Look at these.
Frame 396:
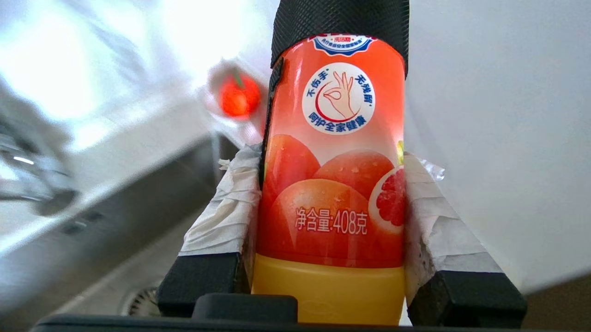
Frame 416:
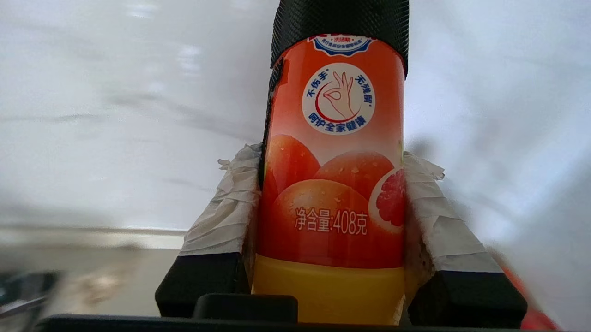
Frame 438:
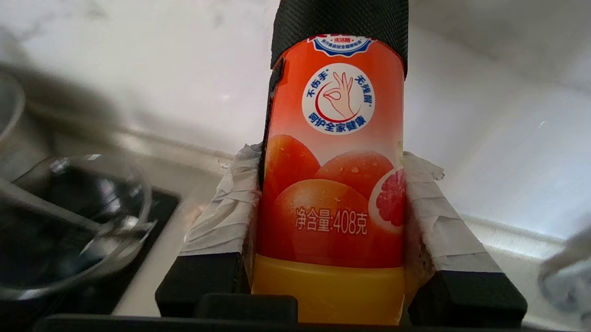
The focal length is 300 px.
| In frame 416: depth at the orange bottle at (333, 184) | 3.9 inches |
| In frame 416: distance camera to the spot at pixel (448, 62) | 16.5 inches |
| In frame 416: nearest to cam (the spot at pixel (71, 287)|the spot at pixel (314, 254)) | The spot at pixel (314, 254) |
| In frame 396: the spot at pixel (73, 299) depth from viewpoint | 19.9 inches |
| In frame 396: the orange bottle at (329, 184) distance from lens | 3.9 inches |
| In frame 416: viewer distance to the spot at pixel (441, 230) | 3.8 inches |
